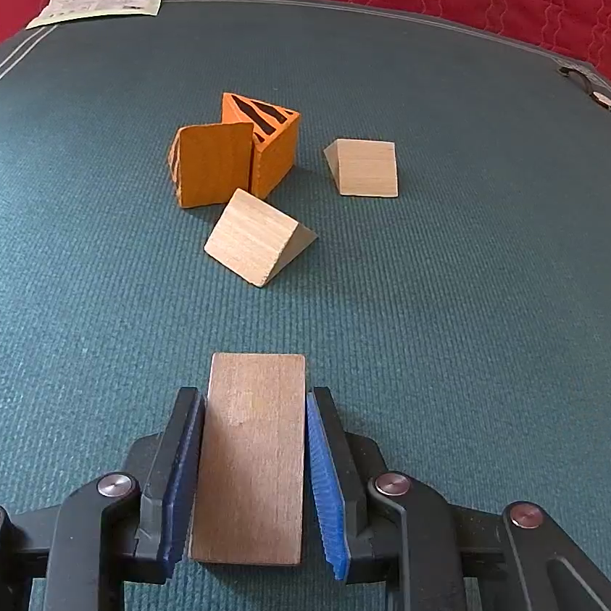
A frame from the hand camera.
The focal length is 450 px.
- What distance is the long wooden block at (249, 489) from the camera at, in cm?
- Roughly 10.3 cm from the viewpoint.
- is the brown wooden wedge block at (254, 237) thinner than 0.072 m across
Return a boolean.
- true
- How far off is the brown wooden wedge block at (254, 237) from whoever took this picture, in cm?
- I'd estimate 16.4 cm.
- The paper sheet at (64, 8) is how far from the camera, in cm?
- Looks like 39.5 cm.
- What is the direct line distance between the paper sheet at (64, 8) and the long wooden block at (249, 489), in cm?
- 50.9 cm or so.
